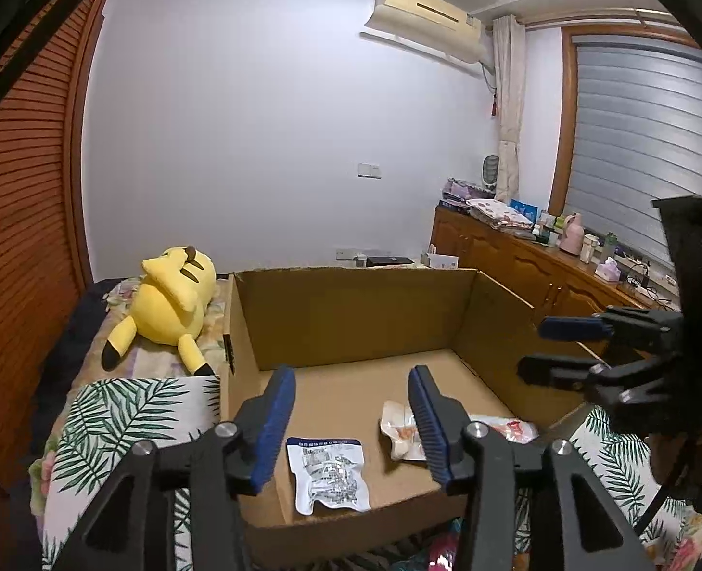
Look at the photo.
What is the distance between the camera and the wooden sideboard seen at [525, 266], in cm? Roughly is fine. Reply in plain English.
Looking through the camera, the wooden sideboard seen at [525, 266] is about 142 cm away.
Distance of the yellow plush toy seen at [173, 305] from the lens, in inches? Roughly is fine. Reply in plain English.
Along the camera's viewing axis, the yellow plush toy seen at [173, 305] is 26 in out.
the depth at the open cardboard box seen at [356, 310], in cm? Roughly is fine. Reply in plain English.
In camera coordinates, the open cardboard box seen at [356, 310] has a depth of 33 cm.
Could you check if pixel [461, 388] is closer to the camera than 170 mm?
no
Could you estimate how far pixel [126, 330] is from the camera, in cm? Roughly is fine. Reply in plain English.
Measured from the camera, pixel [126, 330] is 58 cm away.
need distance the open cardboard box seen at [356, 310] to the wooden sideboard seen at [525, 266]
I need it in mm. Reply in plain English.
Taking depth into account, the open cardboard box seen at [356, 310] and the wooden sideboard seen at [525, 266] are 1457 mm apart.
